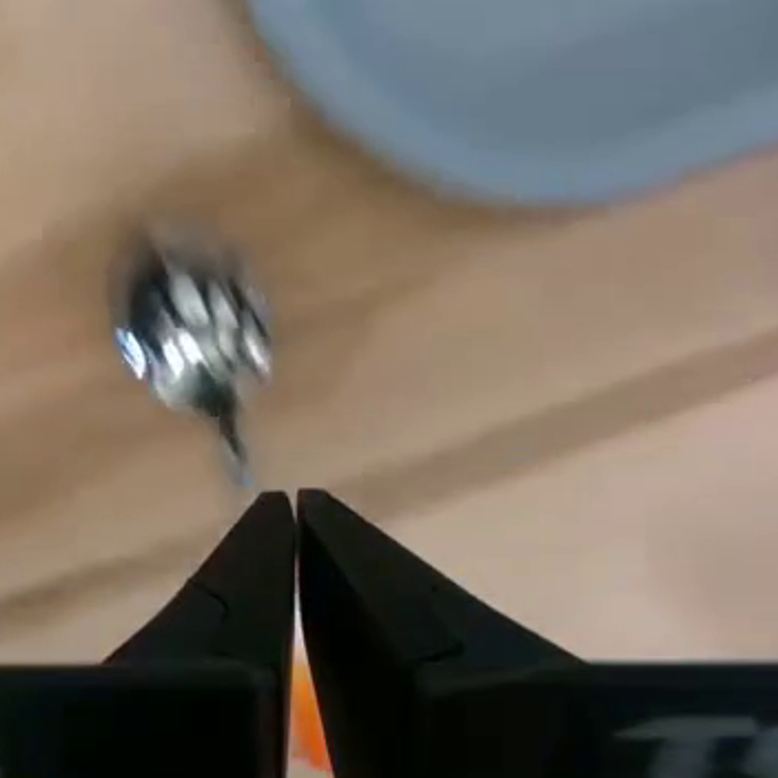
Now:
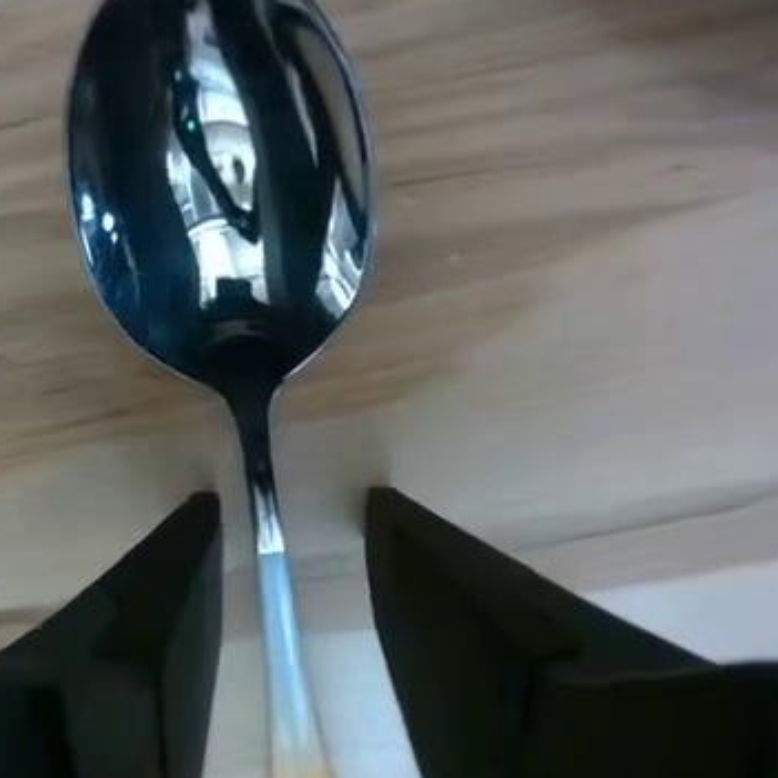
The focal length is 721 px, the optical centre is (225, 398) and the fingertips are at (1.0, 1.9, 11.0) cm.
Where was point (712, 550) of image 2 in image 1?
[495, 466]
